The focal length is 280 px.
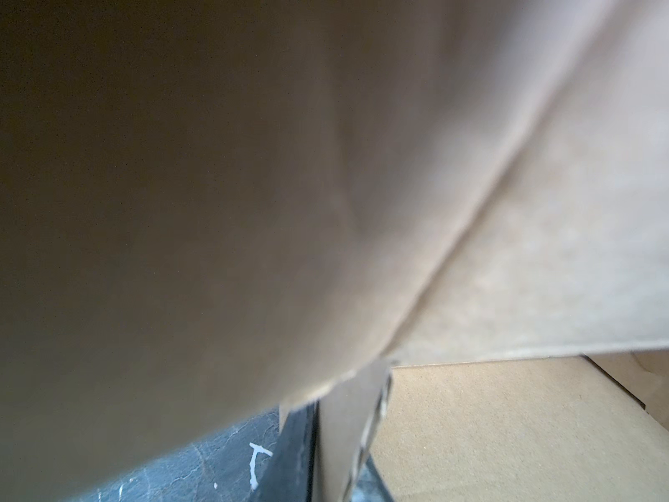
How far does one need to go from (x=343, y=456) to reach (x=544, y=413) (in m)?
0.237

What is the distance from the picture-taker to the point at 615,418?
0.236 m

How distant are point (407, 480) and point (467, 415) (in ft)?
0.214

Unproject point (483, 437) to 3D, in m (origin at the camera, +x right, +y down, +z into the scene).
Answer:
(0.102, 0.120, 0.206)

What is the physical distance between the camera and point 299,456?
6.6 cm

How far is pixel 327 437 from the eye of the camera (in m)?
0.070

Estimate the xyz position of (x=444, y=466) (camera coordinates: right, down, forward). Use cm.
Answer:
(6.9, 12.7, 18.9)

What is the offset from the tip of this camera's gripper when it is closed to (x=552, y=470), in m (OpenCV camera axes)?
(0.149, 0.089, 0.104)

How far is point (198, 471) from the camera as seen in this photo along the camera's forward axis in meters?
0.162

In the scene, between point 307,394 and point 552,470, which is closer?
point 307,394

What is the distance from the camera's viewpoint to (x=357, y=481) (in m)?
0.061

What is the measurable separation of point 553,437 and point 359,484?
0.757ft

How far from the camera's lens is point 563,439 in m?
0.217

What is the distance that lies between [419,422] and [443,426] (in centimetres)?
1.7

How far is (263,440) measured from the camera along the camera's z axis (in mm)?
178

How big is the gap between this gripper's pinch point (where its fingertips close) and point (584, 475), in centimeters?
22.2

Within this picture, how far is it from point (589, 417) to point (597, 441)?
0.63 inches

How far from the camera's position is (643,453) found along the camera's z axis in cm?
22.1

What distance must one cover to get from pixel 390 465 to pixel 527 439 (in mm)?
105

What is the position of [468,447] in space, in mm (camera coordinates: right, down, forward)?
(89, 122, 199)

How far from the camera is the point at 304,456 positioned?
6.7 cm
